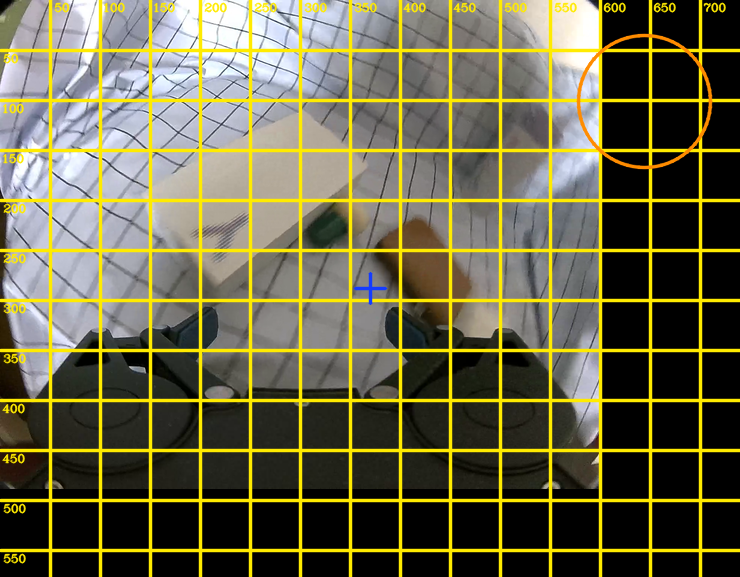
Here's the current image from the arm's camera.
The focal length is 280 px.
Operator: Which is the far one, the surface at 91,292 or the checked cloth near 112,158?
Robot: The more distant is the checked cloth near 112,158.
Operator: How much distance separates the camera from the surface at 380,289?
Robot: It's roughly 24.6 centimetres from the lens.
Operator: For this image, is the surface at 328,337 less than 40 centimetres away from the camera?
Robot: Yes
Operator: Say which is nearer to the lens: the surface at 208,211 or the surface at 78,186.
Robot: the surface at 208,211
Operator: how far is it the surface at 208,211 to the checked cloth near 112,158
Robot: My estimate is 15.5 centimetres.
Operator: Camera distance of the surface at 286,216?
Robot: 19.7 centimetres, roughly.
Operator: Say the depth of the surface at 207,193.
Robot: The surface at 207,193 sits about 18.8 centimetres away.
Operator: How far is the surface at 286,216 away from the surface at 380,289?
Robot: roughly 11.3 centimetres
